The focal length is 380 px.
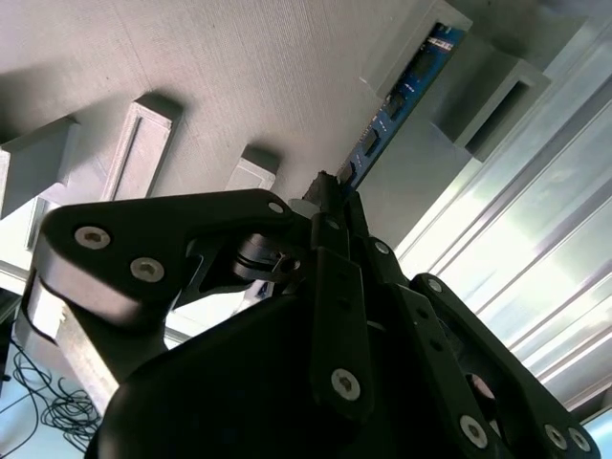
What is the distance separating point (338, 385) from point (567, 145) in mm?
167

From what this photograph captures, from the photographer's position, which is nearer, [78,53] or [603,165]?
[78,53]

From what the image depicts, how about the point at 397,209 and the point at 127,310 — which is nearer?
the point at 127,310

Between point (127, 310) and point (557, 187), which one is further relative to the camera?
point (557, 187)

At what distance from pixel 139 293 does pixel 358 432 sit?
4.6cm

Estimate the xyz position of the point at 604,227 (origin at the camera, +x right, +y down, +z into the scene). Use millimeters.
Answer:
(153, 0, 191)

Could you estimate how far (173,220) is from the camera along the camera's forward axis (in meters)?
0.091

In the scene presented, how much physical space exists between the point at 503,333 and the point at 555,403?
155 mm

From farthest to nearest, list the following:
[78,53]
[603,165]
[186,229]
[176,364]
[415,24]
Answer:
[603,165] → [78,53] → [415,24] → [186,229] → [176,364]

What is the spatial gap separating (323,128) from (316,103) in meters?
0.011

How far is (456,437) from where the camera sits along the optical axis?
6.3 centimetres

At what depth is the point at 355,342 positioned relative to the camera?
77 mm

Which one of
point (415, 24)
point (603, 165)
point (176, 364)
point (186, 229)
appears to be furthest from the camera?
point (603, 165)

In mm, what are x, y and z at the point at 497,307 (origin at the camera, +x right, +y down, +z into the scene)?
(113, 48, 222)

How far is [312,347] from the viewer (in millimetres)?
71

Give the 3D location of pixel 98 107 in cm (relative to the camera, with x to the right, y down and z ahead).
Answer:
(-8.9, -5.1, 16.1)

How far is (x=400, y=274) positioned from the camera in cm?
11.8

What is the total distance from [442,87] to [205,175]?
109 mm

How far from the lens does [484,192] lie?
18.4 centimetres

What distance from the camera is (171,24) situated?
143 millimetres

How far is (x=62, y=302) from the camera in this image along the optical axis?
0.232ft

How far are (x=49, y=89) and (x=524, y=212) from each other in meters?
0.225

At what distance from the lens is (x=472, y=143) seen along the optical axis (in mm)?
144
